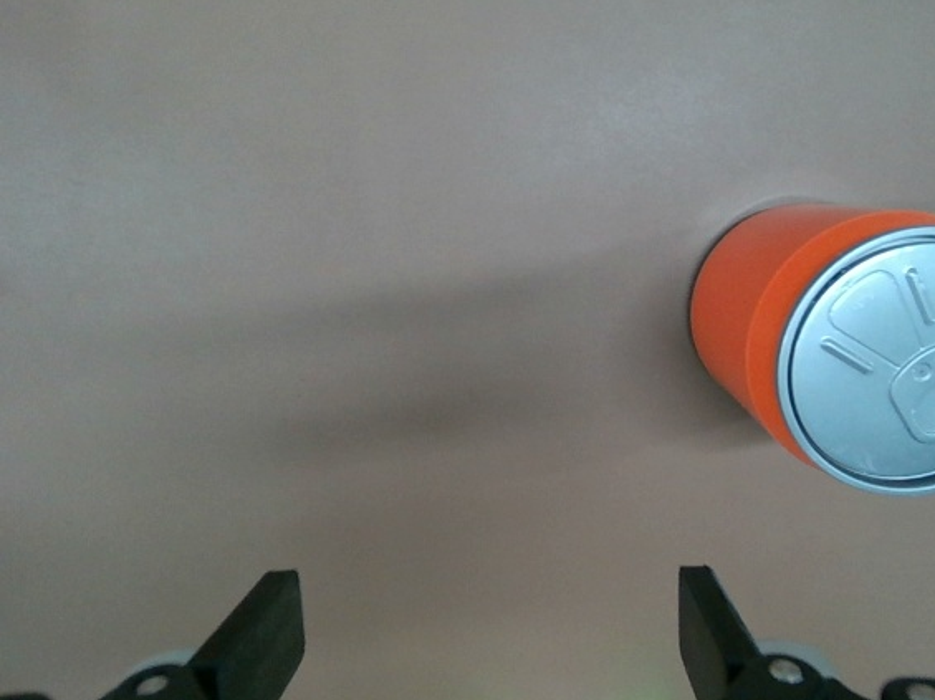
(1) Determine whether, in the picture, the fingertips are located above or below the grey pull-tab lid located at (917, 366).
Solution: below
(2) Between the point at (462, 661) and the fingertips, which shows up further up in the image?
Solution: the fingertips
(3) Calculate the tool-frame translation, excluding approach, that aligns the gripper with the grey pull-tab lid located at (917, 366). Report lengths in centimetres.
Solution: 23.9 centimetres right and 2.1 centimetres up
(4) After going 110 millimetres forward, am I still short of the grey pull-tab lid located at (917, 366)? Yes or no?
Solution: yes
